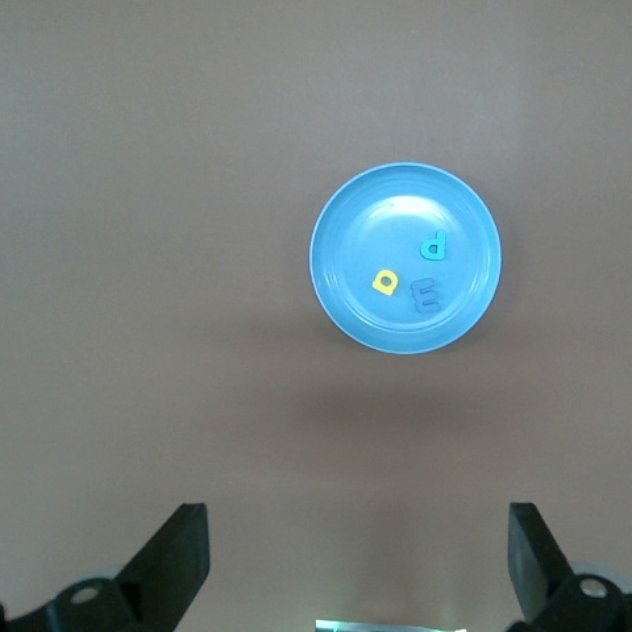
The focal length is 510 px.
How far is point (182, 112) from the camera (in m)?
0.52
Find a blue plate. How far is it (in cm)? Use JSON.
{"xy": [404, 250], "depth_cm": 54.4}
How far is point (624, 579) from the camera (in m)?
0.63
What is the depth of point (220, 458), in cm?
60.5
